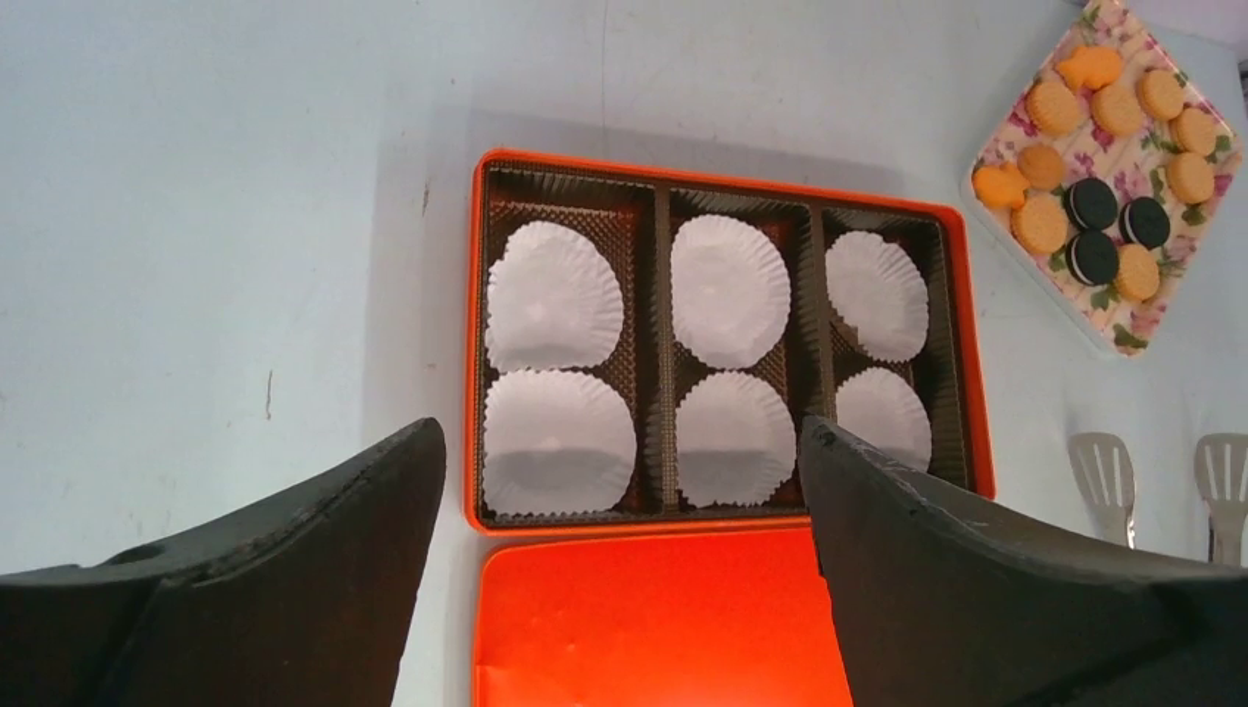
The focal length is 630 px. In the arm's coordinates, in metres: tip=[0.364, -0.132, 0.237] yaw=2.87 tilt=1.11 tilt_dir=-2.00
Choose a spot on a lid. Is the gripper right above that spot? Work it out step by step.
Lid: at (682, 619)
Spot straight below the gripper: (506, 465)
Offset right in the picture ≈ 0.107 m
Offset up in the picture ≈ -0.090 m
Picture right, in the arm's axes = (cos(yaw), sin(yaw)) = (cos(2.87), sin(2.87)) = (-0.963, 0.268)
Picture up, in the arm's axes = (-sin(yaw), cos(yaw)) = (-0.268, -0.963)
Move = offset right * picture right + offset up * picture up = 0.107 * (-0.963, 0.268) + (-0.090) * (-0.268, -0.963) = (-0.079, 0.115) m
Goal = tip + move = (0.364, -0.132) + (-0.079, 0.115) = (0.285, -0.017) m
Length of the move = sqrt((-0.079)^2 + 0.115^2) = 0.140 m
Lined up (within 0.02 m)? 0.140 >= 0.02, so no
